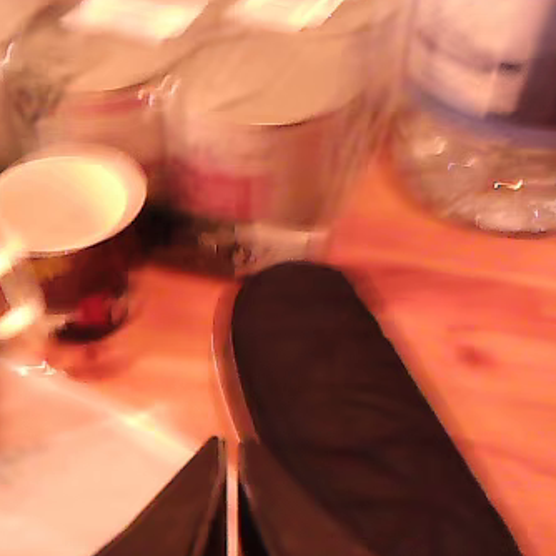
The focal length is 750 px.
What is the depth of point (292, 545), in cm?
9.2
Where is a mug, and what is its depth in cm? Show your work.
Location: (50, 218)
Endpoints: (37, 331), (66, 147)
Apparent span = sqrt((66 - 37)^2 + (331 - 147)^2) = 186 px
Real span ≈ 11.1 cm
Depth = focal length * real span / apparent span = 750 * 11.1 / 186 = 44.8 cm
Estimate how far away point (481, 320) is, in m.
0.459
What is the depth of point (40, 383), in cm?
42.5
